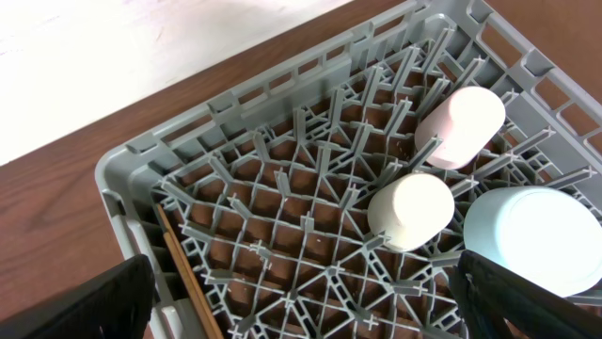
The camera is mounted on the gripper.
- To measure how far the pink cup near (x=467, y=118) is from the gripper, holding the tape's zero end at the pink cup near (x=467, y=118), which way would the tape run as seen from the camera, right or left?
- Left
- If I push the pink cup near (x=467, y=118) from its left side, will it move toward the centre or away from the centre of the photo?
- Away from the centre
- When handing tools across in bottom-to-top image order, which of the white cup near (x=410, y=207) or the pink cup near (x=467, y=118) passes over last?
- The pink cup
